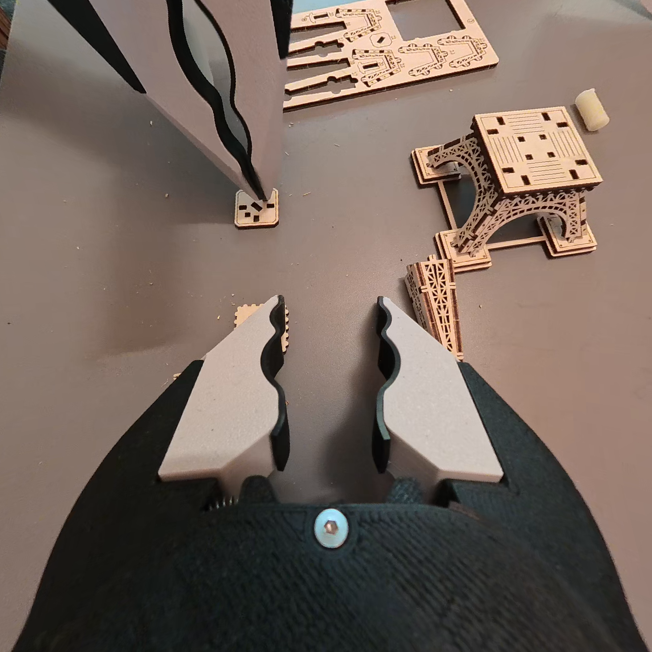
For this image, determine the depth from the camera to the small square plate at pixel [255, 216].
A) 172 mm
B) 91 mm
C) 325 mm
A) 172 mm
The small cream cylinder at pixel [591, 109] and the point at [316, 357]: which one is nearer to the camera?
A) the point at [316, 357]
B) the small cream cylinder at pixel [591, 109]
A) the point at [316, 357]
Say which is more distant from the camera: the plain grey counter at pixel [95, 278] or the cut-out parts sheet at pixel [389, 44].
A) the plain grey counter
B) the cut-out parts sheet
B) the cut-out parts sheet
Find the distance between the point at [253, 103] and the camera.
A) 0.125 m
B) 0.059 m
A) 0.125 m
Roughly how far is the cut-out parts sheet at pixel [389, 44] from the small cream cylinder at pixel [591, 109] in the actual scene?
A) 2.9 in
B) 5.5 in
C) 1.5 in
B) 5.5 in
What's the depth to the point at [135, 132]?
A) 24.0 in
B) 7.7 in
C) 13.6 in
B) 7.7 in
